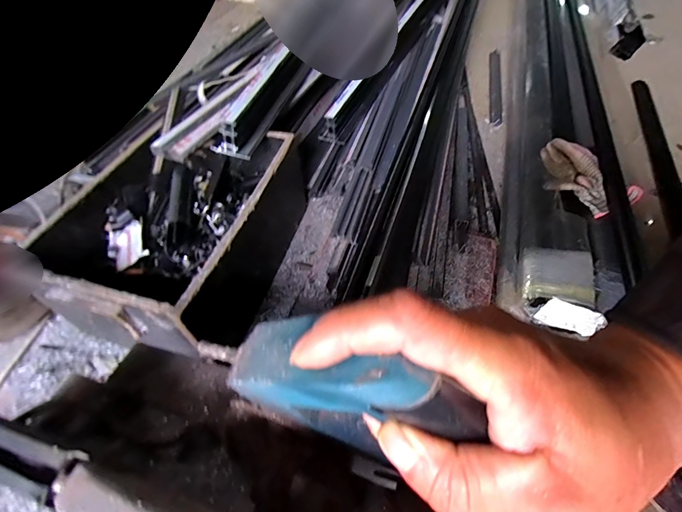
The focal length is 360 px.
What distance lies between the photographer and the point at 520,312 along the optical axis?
59.9 cm

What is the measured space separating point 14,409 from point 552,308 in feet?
2.832

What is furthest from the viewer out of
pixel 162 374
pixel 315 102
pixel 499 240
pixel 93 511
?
pixel 315 102

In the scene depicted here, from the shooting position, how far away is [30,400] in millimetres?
570

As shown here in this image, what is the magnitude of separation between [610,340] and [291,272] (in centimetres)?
58.9

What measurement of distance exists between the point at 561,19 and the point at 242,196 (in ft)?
3.975

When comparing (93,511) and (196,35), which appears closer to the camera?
(93,511)

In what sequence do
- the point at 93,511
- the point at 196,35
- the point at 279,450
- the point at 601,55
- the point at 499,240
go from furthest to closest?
the point at 196,35 → the point at 601,55 → the point at 499,240 → the point at 279,450 → the point at 93,511

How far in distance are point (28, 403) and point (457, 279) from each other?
0.740 m

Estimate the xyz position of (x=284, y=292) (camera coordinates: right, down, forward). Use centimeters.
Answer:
(-10.8, 7.0, 68.7)

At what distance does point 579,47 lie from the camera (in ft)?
3.594

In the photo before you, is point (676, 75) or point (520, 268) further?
point (676, 75)

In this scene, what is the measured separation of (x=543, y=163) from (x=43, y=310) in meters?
1.022

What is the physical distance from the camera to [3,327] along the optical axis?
23.75 inches

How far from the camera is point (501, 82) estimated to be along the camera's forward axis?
1.075 m

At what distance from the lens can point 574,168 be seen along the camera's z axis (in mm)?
757

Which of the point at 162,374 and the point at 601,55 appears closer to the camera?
the point at 162,374

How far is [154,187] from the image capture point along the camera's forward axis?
2.106 ft

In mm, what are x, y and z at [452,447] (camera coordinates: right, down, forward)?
(43, 74, 137)

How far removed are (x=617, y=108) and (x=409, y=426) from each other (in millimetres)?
1188

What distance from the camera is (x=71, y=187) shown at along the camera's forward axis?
33.02 inches

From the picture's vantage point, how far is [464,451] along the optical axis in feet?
0.446

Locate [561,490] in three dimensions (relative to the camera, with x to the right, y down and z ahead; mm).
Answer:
(77, 82, 124)
